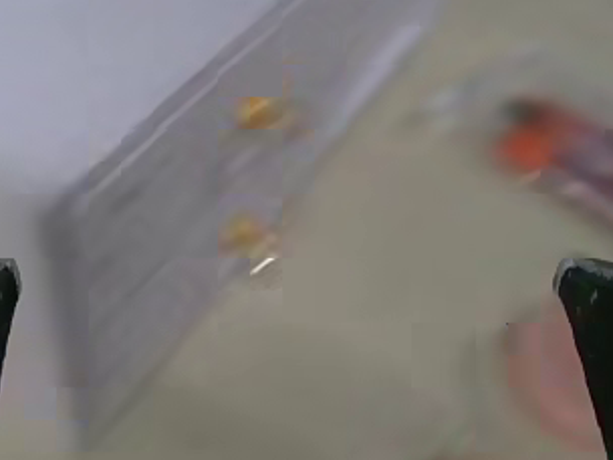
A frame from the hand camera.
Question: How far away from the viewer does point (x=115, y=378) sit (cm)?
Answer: 22.7

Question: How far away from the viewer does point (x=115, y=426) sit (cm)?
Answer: 24.1

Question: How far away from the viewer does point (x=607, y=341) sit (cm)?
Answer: 9.5

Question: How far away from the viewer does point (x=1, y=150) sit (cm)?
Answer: 16.1

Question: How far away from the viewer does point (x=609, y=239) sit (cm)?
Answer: 33.2

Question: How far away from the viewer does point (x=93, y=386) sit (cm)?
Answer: 21.7

